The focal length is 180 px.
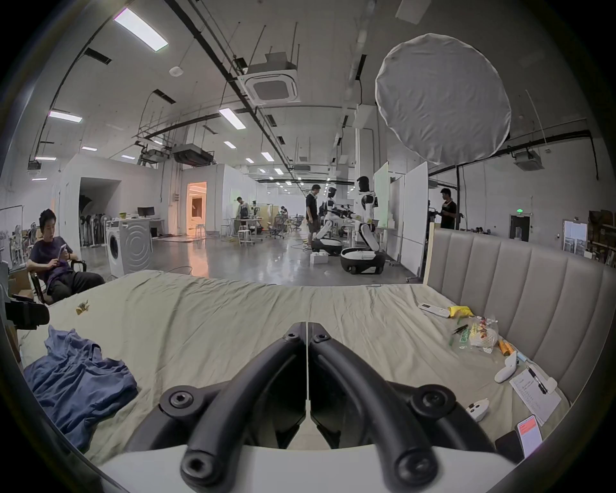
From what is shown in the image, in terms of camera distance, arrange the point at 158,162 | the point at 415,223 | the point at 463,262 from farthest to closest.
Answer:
the point at 158,162 → the point at 415,223 → the point at 463,262

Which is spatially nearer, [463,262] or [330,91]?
[463,262]

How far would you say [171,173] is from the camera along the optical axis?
549.0cm

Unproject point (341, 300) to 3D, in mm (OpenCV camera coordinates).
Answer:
(152, 245, 802)

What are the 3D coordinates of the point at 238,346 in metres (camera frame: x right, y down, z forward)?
(-0.202, 0.287, 0.452)

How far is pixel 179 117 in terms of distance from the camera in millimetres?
4078

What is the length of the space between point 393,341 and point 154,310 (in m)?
0.890

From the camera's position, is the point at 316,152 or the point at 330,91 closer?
the point at 330,91

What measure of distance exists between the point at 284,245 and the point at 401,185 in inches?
138.73

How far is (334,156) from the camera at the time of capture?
700.7cm

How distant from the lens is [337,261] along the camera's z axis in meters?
3.603

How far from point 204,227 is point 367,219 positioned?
598.9cm

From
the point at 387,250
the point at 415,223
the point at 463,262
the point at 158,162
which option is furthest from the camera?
the point at 158,162

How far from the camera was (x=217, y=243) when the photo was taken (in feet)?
17.187

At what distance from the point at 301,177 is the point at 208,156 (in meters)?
3.972

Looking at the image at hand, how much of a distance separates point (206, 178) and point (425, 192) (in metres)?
7.203

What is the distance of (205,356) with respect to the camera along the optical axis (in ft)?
1.247

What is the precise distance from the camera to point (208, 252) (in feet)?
13.544

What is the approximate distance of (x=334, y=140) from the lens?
256.08 inches

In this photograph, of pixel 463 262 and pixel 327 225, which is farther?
pixel 327 225

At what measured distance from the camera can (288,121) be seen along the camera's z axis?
231.57 inches

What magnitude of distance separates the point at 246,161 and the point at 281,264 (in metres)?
5.786

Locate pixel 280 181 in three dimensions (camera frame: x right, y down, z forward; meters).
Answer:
(-1.093, -2.614, 6.901)
